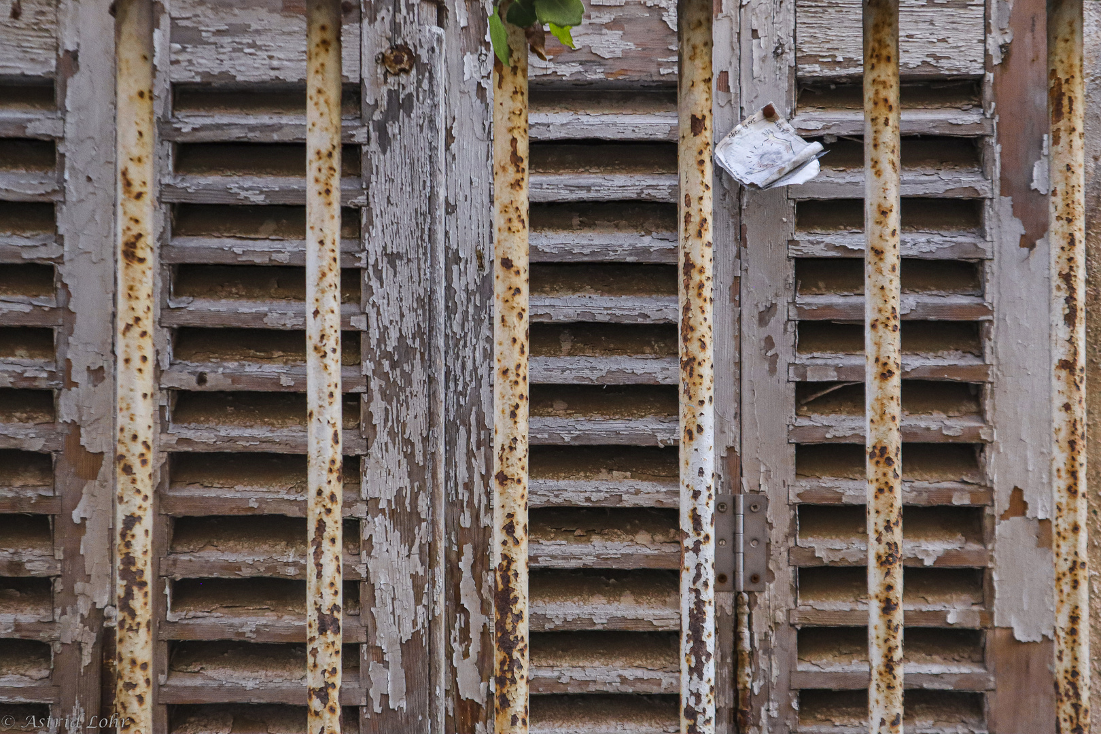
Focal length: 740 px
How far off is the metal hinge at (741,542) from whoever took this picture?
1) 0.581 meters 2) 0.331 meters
1)
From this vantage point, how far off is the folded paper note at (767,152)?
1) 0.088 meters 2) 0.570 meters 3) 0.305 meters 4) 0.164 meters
2)
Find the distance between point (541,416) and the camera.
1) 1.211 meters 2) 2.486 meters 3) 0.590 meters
3)
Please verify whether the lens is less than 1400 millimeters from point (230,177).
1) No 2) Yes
2)
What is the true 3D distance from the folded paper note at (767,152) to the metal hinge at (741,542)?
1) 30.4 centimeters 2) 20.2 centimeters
1)
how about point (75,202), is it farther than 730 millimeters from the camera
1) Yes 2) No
2)
